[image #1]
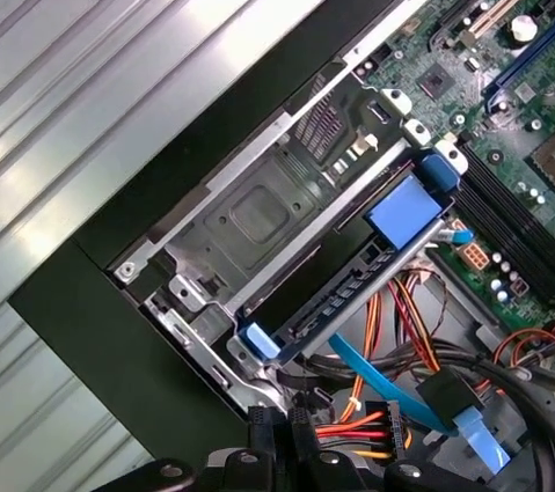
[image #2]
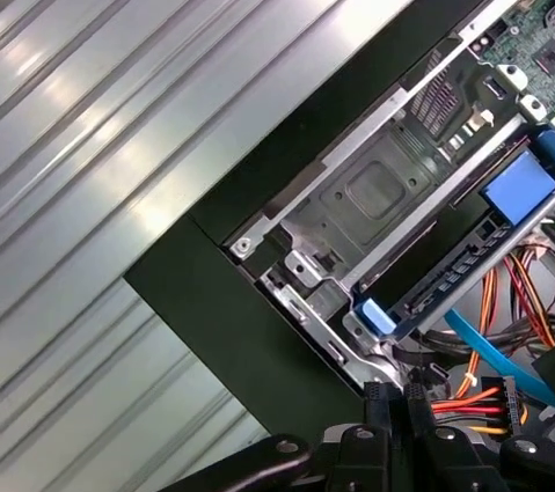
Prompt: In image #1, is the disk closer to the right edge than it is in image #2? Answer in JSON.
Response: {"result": "no"}

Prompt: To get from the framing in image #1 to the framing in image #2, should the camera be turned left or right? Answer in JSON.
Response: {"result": "left"}

